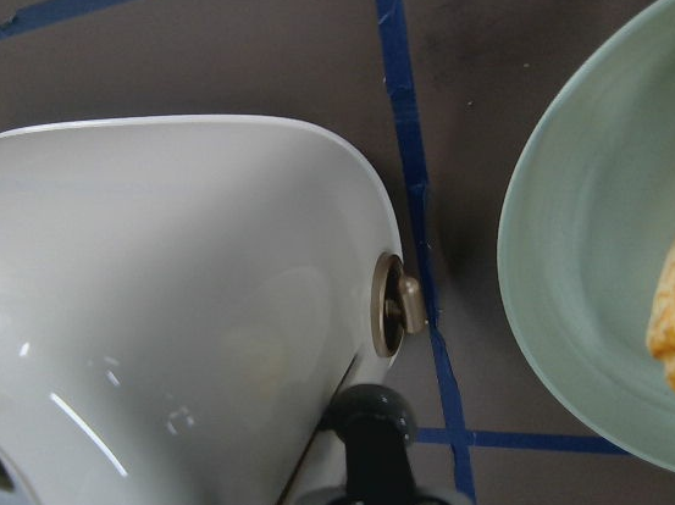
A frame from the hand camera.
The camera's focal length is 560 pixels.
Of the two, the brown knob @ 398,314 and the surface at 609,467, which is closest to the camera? the brown knob @ 398,314
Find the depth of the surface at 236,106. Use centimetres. 24 centimetres
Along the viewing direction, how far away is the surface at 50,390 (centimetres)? 11 centimetres
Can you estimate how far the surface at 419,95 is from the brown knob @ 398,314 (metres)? 0.08 metres
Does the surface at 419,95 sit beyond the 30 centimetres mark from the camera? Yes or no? no
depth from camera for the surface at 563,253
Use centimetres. 22 centimetres
